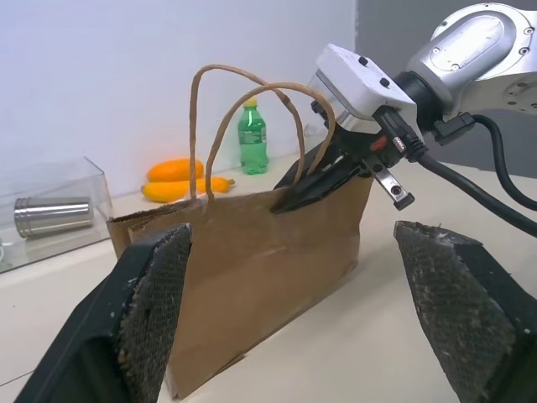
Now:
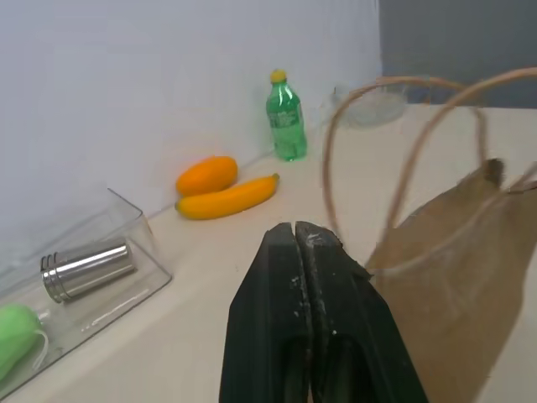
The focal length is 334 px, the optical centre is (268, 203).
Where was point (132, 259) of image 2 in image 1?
[91, 216]
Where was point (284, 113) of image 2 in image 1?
[250, 132]
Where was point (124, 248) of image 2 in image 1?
[86, 205]
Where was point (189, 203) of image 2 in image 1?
[151, 186]
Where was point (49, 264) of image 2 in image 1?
[22, 204]
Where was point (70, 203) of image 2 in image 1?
[54, 168]
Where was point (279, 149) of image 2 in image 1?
[245, 166]
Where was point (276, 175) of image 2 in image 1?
[232, 180]
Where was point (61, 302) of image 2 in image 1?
[25, 238]
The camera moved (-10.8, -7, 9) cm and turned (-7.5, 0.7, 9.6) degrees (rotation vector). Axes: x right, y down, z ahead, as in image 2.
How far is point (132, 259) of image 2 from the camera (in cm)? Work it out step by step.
Match in image 1: (91, 216)
Lens distortion: small
Without the rotation = (91, 216) rotated by (7.5, -0.7, -9.6) degrees = (87, 202)
Disparity in y = 202 - 259 = -57 px
Pixels from centre = 202 - 203 = -1 px
Depth = (focal length * move down - pixels from centre * move ahead) / disparity = (334 * (-7) - (-1) * 9) / (-57) = (-2338 - (-9)) / (-57) = -2329 / (-57) = 40.9 cm
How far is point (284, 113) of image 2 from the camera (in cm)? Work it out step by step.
Match in image 1: (250, 132)
Lens distortion: small
Without the rotation = (250, 132) rotated by (7.5, -0.7, -9.6) degrees = (229, 89)
Disparity in x = 229 - 284 = -55 px
Pixels from centre = 229 - 268 = -39 px
Depth = (focal length * move right - pixels from centre * move ahead) / disparity = (334 * (-10.8) - (-39) * 9) / (-55) = (-3607.2 - (-351)) / (-55) = -3256.2 / (-55) = 59.2 cm
